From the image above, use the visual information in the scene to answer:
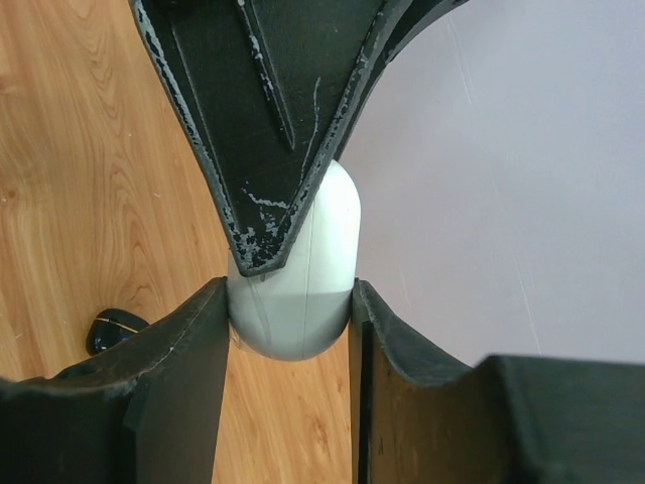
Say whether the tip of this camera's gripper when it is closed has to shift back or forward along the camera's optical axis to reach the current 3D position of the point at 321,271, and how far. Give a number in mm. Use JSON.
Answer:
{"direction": "back", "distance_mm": 25}

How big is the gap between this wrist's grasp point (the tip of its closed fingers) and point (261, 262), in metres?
0.036

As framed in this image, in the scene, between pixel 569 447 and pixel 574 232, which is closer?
pixel 569 447

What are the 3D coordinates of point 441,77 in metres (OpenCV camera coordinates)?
(0.149, -0.207, 0.548)

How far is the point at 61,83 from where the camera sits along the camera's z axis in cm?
37.3

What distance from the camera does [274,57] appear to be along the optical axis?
0.337ft

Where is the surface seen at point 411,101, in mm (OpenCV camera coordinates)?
(116, -185, 573)

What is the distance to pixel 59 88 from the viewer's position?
1.218 feet

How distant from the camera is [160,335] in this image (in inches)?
3.70

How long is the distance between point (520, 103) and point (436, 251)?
20.3cm

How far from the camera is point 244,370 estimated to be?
0.467 m

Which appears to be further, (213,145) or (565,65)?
(565,65)

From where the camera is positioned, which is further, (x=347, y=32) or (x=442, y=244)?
(x=442, y=244)

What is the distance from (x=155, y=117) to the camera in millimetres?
445

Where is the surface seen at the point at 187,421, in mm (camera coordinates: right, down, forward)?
(-30, 40, 95)

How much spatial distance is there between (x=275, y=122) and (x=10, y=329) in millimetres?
309

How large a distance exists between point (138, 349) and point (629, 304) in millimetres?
530

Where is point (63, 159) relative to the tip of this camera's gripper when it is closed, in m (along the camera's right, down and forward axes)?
(-0.210, -0.088, 0.212)

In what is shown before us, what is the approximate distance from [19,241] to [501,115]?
19.93 inches

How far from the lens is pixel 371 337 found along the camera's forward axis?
9.6 cm

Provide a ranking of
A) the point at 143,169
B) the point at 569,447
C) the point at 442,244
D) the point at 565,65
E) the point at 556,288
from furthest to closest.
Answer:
the point at 442,244, the point at 556,288, the point at 565,65, the point at 143,169, the point at 569,447

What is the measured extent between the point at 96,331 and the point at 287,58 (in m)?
0.313

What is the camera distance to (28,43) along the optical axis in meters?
0.357

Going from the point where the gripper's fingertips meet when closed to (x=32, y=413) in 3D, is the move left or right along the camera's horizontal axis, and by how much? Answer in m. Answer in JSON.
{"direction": "left", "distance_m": 0.018}

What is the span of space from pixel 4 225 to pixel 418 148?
466 mm

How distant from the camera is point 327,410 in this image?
1.833 feet

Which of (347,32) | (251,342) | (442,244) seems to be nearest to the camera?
(347,32)
